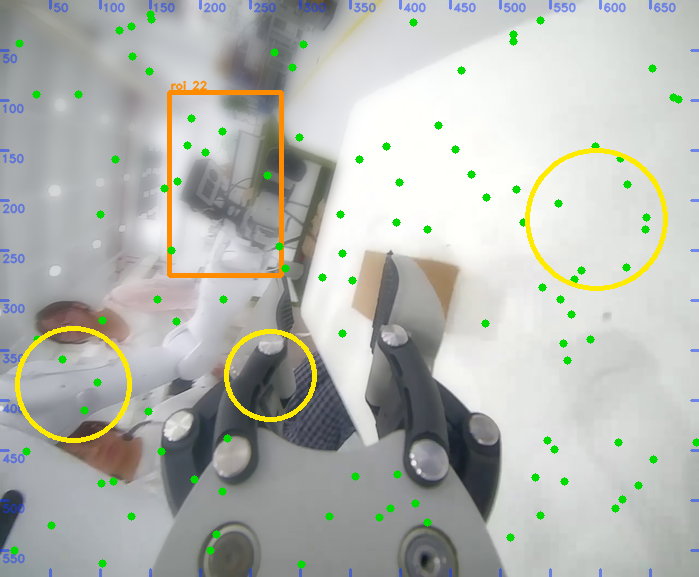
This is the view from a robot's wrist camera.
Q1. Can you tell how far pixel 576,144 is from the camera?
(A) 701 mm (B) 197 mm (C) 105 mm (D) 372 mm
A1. (B) 197 mm

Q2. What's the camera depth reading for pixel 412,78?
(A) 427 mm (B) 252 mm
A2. (A) 427 mm

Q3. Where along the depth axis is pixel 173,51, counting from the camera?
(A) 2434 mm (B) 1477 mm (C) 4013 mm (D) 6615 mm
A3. (C) 4013 mm

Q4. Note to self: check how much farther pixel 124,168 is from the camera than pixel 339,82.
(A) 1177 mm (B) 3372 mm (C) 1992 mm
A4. (B) 3372 mm

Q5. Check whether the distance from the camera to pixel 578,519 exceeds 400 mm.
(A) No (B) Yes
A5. (A) No

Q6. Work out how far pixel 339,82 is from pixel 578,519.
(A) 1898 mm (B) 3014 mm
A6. (B) 3014 mm

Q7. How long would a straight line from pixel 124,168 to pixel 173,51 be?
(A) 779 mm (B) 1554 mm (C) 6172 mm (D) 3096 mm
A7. (D) 3096 mm

